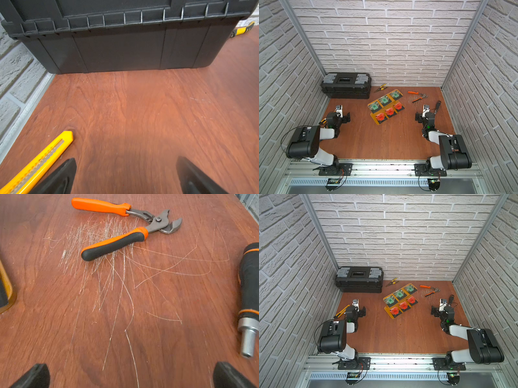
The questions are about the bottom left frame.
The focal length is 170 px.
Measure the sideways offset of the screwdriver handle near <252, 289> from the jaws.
14.1 centimeters right.
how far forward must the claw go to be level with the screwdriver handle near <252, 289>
About 11.5 centimeters.
